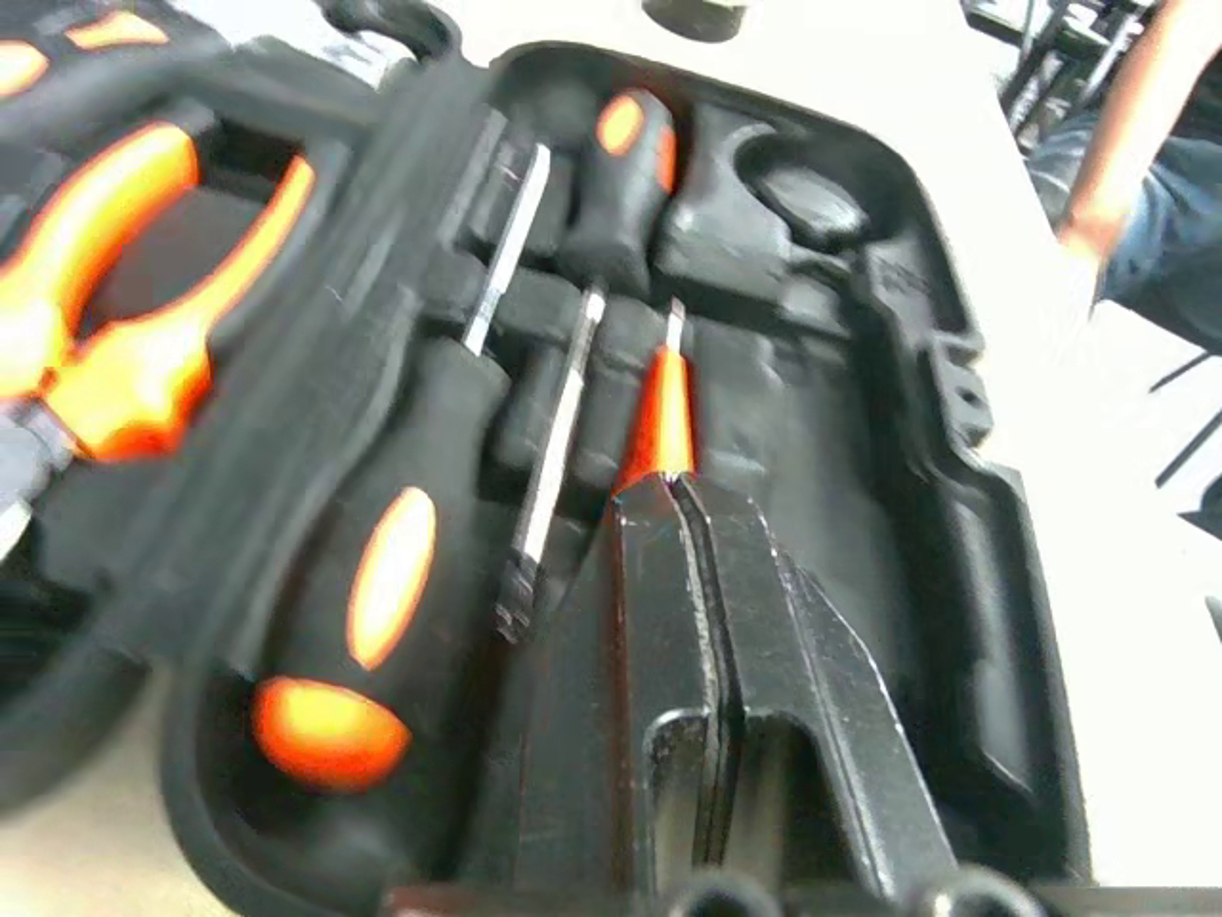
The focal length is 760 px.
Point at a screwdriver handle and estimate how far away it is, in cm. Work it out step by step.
Pixel: (625, 182)
Edge pixels: (580, 180), (665, 201)
Size in pixels = √((665 − 580)² + (201 − 180)²) = 88 px
Real size ≈ 2.4 cm
Distance from the camera = focal length × real size ÷ size in pixels = 760 × 2.4 ÷ 88 = 20.7 cm
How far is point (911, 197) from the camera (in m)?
0.22
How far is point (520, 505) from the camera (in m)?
0.14
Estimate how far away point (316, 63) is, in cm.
20.2
